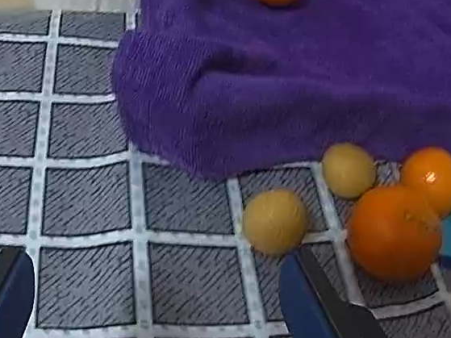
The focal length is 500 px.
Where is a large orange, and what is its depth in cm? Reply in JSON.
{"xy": [395, 231], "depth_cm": 16.8}
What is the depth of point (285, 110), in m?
0.200
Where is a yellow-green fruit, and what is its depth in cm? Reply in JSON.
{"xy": [274, 224], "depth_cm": 17.7}
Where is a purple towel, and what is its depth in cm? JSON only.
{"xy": [386, 60], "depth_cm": 27.4}
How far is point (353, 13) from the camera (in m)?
0.305
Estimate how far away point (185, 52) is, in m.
0.196
